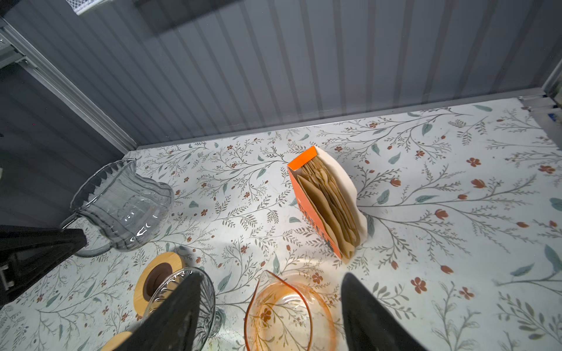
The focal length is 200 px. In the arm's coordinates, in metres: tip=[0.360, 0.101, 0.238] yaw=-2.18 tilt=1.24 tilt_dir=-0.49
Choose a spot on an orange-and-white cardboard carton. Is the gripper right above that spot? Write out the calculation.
Orange-and-white cardboard carton: at (344, 183)
Where the gripper would land: (326, 336)
Error right in the image ≈ 0.066 m
Error up in the image ≈ 0.151 m
Image right, in the arm's axes = (cos(yaw), sin(yaw)) = (cos(-2.18), sin(-2.18)) = (-0.572, -0.820)
Image up, in the arm's axes = (-sin(yaw), cos(yaw)) = (0.820, -0.572)
Move = error right * image right + error up * image up = 0.066 * (-0.572, -0.820) + 0.151 * (0.820, -0.572) = (0.086, -0.140) m
New position = tip + move = (0.360, 0.101) + (0.086, -0.140) = (0.446, -0.039) m
Distance to move = sqrt(0.086^2 + (-0.140)^2) = 0.164 m
Lined up (within 0.02 m)? 0.164 >= 0.02, so no
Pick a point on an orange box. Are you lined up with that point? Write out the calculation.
Orange box: at (303, 161)
Where the gripper would land: (326, 336)
Error right in the image ≈ 0.016 m, after correcting for the viewing angle (in raw pixels, the point is left of the landing spot)
Error up in the image ≈ 0.184 m
Image right, in the arm's axes = (cos(yaw), sin(yaw)) = (cos(-2.18), sin(-2.18)) = (-0.572, -0.820)
Image up, in the arm's axes = (-sin(yaw), cos(yaw)) = (0.820, -0.572)
Move = error right * image right + error up * image up = 0.016 * (-0.572, -0.820) + 0.184 * (0.820, -0.572) = (0.142, -0.118) m
New position = tip + move = (0.360, 0.101) + (0.142, -0.118) = (0.502, -0.017) m
Distance to move = sqrt(0.142^2 + (-0.118)^2) = 0.185 m
Lined up (within 0.02 m)? 0.185 >= 0.02, so no
